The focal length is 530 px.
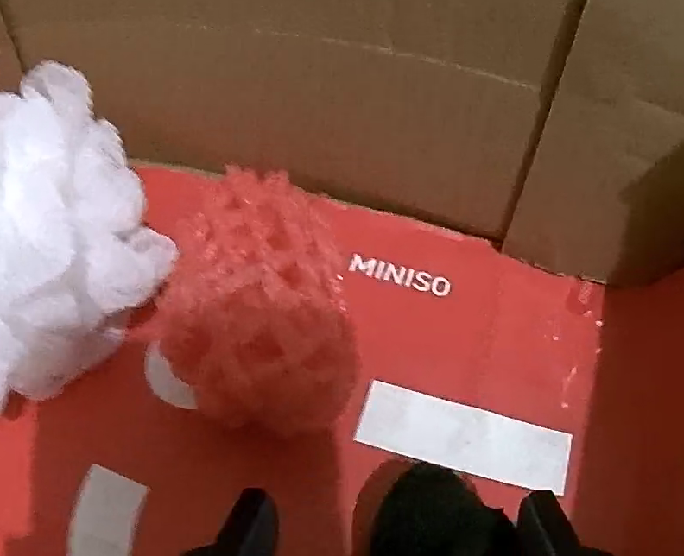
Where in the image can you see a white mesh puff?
(23, 286)

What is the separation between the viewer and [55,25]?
0.171 meters

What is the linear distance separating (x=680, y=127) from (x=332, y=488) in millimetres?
144

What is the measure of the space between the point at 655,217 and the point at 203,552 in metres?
0.158

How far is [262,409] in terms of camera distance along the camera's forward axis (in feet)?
0.379

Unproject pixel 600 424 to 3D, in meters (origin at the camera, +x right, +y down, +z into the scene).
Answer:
(0.082, 0.045, 0.150)

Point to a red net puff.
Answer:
(260,332)

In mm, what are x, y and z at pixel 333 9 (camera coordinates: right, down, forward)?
(-4, -78, 141)

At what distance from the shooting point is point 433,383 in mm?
161

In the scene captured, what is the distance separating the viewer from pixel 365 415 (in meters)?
0.156

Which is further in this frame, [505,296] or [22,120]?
[505,296]

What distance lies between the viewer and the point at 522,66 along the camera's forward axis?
0.440ft

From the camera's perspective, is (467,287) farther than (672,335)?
Yes

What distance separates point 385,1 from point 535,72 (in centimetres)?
4.5

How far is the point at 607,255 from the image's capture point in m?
0.170

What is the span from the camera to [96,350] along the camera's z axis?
0.152 m

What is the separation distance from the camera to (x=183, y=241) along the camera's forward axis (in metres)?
0.141

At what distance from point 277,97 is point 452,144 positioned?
0.060 m

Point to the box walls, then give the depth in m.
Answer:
(398, 31), 0.140 m

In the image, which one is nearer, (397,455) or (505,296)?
(397,455)
